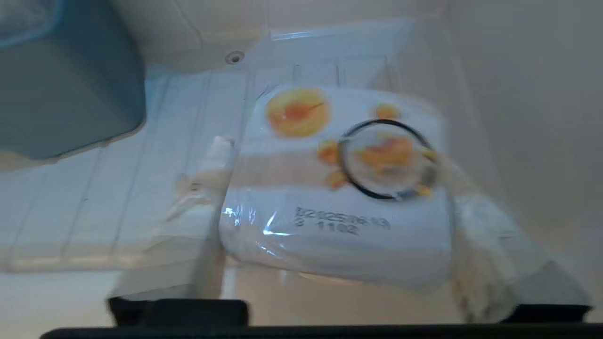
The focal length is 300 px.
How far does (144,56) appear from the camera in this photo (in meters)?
0.217

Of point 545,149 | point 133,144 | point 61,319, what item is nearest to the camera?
point 545,149

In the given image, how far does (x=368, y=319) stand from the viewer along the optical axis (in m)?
0.129

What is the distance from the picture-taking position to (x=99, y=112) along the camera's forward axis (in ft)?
0.556

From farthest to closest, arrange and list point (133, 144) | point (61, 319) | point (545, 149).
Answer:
point (133, 144) → point (61, 319) → point (545, 149)

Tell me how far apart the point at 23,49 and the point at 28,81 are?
0.017m

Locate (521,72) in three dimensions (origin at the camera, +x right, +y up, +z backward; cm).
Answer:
(8.4, 3.8, -11.7)

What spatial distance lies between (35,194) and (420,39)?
257 millimetres

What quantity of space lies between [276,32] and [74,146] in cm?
14.7

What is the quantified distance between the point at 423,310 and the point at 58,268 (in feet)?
0.597

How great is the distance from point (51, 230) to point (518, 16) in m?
0.249

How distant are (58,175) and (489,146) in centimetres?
24.4

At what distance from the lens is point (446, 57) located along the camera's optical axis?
0.183 m

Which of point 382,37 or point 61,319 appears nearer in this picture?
point 61,319

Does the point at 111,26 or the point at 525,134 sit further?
the point at 111,26

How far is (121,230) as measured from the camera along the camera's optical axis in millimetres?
167

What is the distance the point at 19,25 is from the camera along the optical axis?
0.130m

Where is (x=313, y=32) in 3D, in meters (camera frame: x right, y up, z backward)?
(0.008, 0.096, -0.211)

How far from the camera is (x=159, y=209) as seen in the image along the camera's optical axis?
0.173 meters

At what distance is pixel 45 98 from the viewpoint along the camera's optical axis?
0.150 m

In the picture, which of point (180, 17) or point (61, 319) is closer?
point (61, 319)

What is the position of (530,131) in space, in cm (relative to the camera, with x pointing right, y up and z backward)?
(8.7, 1.5, -11.5)

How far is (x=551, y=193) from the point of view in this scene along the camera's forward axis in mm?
110
